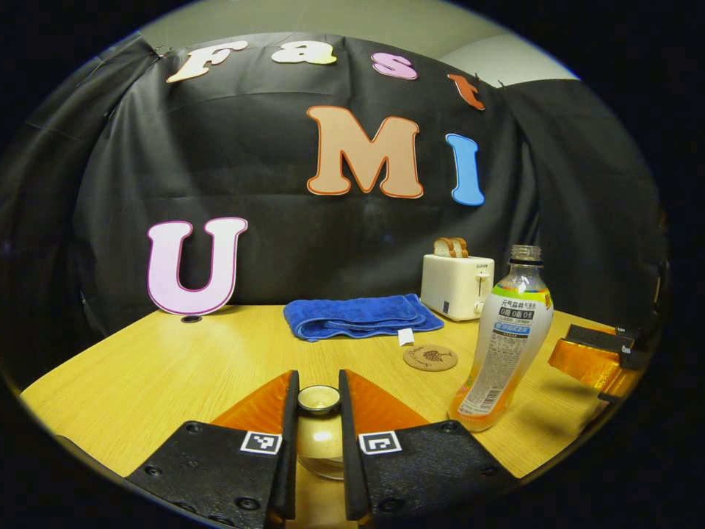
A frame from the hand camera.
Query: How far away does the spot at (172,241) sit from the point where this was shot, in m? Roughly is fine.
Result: 0.51 m
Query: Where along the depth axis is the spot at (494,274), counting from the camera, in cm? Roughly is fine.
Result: 70 cm
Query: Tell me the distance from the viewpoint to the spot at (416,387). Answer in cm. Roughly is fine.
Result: 25 cm
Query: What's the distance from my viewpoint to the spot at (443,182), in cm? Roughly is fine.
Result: 66 cm
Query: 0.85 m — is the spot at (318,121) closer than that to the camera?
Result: yes
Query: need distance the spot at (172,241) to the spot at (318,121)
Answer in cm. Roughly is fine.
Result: 56 cm
